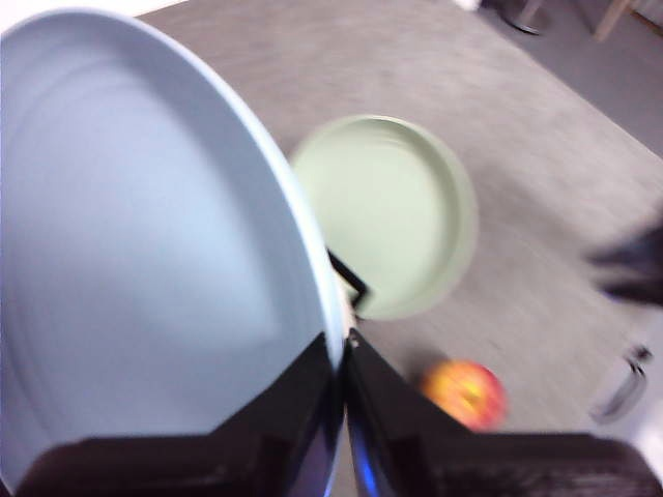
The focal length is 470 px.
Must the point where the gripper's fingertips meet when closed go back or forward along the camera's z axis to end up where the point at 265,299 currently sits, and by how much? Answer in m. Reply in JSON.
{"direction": "forward", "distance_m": 0.019}

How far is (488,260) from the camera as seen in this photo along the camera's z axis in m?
0.584

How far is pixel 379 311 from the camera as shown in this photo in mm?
469

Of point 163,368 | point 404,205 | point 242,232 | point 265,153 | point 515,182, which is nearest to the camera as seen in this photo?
point 265,153

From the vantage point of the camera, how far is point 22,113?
0.577 feet

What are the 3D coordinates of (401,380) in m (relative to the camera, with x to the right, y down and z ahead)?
(0.013, 0.027, 0.098)

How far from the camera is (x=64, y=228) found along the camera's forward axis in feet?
0.603

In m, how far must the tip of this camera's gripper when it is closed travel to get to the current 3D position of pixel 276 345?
0.029

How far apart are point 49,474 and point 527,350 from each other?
1.794ft

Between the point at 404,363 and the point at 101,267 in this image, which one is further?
the point at 404,363

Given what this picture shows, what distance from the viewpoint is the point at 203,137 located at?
0.148 m

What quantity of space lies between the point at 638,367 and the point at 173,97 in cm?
60.4

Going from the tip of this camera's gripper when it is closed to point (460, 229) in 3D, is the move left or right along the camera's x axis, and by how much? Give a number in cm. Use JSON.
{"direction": "right", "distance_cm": 10.9}

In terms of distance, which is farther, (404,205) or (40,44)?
(404,205)

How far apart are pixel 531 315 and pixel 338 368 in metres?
0.500

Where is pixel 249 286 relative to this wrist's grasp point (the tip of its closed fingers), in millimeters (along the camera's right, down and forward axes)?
(-29, -15, 21)

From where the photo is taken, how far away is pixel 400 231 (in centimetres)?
46.0

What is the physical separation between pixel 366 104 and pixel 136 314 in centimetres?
56.2

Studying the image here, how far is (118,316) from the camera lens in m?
0.181

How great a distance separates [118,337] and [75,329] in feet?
0.076

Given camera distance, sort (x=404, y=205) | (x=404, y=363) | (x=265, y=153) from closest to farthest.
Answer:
(x=265, y=153) → (x=404, y=205) → (x=404, y=363)

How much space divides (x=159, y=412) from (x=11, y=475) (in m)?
0.083

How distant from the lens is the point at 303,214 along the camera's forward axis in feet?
0.375

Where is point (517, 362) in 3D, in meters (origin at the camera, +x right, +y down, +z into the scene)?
(0.197, 0.126, 0.522)

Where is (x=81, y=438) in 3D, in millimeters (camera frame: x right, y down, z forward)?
(-105, 77, 193)

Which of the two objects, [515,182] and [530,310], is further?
[515,182]

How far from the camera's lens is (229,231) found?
6.04 inches
